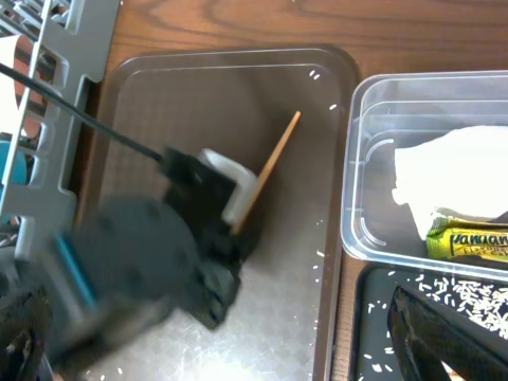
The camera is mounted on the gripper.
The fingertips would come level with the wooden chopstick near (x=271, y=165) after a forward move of 10.4 inches.
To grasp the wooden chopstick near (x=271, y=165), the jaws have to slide right.
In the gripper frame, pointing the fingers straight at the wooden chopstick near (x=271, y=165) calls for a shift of 2.2 inches right and 2.2 inches down.
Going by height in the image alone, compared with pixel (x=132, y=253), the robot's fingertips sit lower.
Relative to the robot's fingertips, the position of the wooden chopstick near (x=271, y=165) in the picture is higher.
